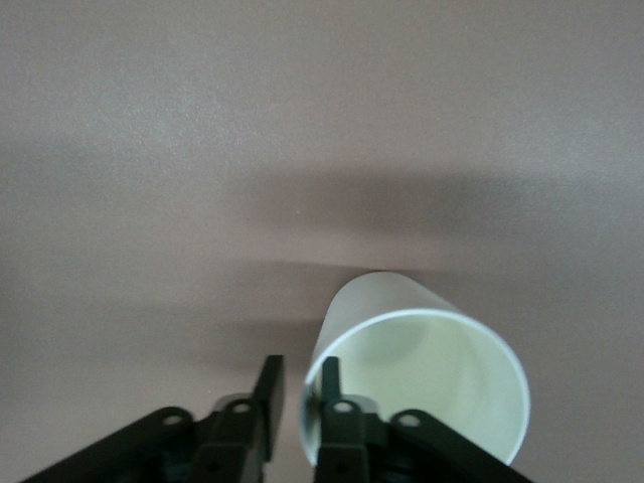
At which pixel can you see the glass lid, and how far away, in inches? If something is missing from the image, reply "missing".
missing
